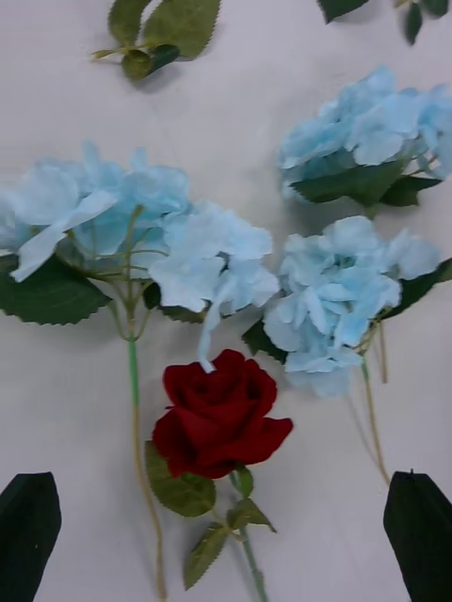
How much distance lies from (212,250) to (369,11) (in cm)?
38.2

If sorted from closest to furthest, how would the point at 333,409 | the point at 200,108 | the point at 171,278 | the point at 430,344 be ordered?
the point at 171,278 → the point at 200,108 → the point at 333,409 → the point at 430,344

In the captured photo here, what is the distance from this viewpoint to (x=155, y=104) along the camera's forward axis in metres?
0.29

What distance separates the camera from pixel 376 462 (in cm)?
37.4

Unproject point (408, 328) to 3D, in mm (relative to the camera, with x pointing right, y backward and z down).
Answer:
(202, -403, 30)

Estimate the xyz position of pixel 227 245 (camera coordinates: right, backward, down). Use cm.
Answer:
(0.2, -21.8, -3.3)

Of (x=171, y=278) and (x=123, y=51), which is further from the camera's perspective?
(x=123, y=51)

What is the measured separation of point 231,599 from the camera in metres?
0.30

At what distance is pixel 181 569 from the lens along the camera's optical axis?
28.2 cm

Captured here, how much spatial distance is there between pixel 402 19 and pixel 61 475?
573 millimetres

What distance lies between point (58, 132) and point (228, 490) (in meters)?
0.30

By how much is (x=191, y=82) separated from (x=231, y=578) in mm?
411

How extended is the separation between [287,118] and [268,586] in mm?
420

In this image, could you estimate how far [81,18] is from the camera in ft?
0.87

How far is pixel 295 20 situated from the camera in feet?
1.16

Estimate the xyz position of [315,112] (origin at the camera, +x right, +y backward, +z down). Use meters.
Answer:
(0.090, -0.359, -0.186)

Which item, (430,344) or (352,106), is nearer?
(352,106)

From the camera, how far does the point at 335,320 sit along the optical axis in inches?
10.19

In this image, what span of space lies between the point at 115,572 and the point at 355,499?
0.23m

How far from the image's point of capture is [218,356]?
27.1cm

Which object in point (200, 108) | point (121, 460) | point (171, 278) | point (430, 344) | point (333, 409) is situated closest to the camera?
point (171, 278)

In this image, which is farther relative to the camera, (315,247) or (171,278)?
(315,247)

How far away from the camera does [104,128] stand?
0.27m
